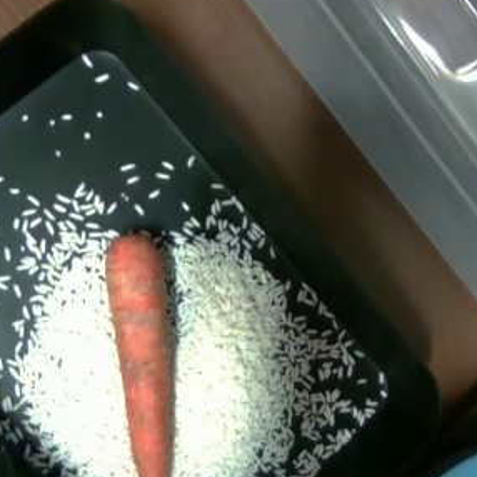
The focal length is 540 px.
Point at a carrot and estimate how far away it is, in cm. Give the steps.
Pixel: (134, 266)
Opposite edges: (121, 369), (171, 365)
Apparent span = sqrt((171 - 121)**2 + (369 - 365)**2) = 50 px
Physical span ~ 2.4 cm
Depth = focal length * physical span / apparent span = 540 * 2.4 / 50 = 25.9 cm
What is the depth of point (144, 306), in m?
0.255
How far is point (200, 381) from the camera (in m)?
0.283
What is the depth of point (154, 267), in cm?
25.8
